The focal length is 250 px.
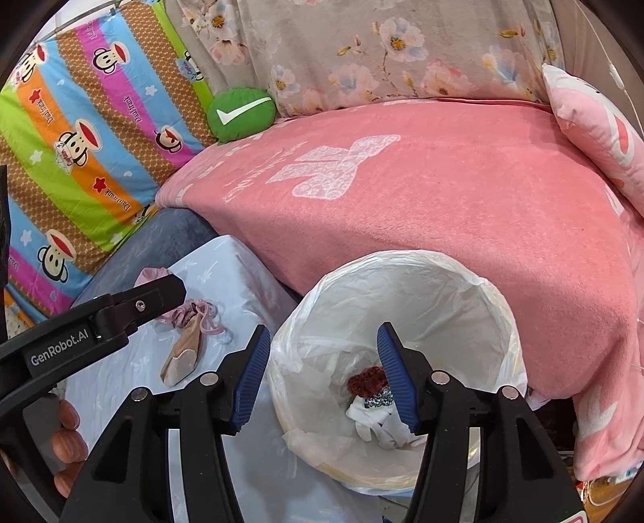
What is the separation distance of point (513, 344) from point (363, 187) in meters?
0.300

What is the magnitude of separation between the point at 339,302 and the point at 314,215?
0.139 metres

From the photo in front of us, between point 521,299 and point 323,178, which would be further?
point 323,178

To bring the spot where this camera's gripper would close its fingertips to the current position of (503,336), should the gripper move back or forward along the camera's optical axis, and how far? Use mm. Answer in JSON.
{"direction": "forward", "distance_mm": 55}

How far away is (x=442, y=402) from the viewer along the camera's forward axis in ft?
0.210

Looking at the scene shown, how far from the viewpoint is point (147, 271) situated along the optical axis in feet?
1.202

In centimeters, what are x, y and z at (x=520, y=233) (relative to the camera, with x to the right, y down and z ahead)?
(22.3, -4.3, 21.6)

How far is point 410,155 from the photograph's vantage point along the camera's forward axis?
1.312ft

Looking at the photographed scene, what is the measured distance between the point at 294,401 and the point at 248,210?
14.64 inches

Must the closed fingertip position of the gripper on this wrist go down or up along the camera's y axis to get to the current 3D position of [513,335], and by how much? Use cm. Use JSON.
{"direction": "down", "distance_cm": 2.2}

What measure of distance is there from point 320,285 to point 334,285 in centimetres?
1.9

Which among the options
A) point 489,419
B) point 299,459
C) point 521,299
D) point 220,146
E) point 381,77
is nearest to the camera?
point 489,419

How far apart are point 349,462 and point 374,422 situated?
19.4 centimetres

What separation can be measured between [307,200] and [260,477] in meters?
0.379

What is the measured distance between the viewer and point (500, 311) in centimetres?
19.4

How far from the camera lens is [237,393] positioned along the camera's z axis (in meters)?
0.074

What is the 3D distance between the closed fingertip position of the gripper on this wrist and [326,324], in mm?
184

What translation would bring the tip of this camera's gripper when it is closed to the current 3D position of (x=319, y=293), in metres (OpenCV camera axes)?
(-0.005, -0.010, 0.156)

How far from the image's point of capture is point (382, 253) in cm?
28.9

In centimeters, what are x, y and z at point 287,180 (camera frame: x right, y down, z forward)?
(-6.9, -17.6, 46.0)

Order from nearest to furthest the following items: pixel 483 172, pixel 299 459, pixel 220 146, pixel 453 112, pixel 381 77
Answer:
pixel 299 459 < pixel 483 172 < pixel 453 112 < pixel 381 77 < pixel 220 146

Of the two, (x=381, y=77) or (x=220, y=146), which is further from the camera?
(x=220, y=146)

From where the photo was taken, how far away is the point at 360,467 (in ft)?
0.516

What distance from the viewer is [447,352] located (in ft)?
1.090

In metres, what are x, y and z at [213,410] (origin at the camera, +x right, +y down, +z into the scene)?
(-0.035, 0.045, 0.066)

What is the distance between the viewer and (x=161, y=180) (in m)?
0.924

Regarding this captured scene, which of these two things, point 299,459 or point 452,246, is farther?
point 452,246
